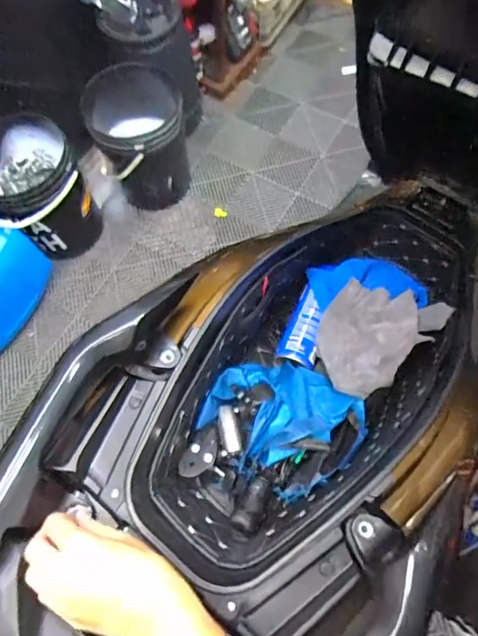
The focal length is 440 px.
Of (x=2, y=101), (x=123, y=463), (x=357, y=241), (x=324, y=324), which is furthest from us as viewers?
(x=2, y=101)

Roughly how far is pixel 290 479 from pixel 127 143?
1119 mm

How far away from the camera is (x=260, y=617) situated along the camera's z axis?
1.373 feet

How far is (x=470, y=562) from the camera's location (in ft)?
1.742

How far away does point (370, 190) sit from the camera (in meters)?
1.275

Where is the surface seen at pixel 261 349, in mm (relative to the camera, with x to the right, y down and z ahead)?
(39, 56, 769)

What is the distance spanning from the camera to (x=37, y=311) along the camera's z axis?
1.495 metres

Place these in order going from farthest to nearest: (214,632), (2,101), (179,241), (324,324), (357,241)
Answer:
1. (179,241)
2. (2,101)
3. (357,241)
4. (324,324)
5. (214,632)

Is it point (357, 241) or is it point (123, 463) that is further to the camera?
point (357, 241)

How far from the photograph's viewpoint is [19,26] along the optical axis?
1.346m

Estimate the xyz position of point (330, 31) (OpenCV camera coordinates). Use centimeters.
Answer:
(41.1, -129.1, 196.1)

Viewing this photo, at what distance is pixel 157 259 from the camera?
5.135 ft

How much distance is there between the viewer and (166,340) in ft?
1.755

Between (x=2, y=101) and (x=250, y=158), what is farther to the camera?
(x=250, y=158)

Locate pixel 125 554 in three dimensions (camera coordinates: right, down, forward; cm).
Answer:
(-9.9, 20.7, 38.1)

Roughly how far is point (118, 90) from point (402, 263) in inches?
46.14

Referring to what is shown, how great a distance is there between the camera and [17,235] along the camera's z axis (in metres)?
1.315

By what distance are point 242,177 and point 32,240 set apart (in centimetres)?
78.3

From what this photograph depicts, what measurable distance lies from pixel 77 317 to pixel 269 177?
87.9 cm

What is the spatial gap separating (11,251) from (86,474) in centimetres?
104.9

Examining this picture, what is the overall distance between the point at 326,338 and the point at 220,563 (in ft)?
1.211

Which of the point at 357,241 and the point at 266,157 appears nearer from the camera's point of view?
the point at 357,241

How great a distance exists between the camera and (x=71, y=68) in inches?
56.94
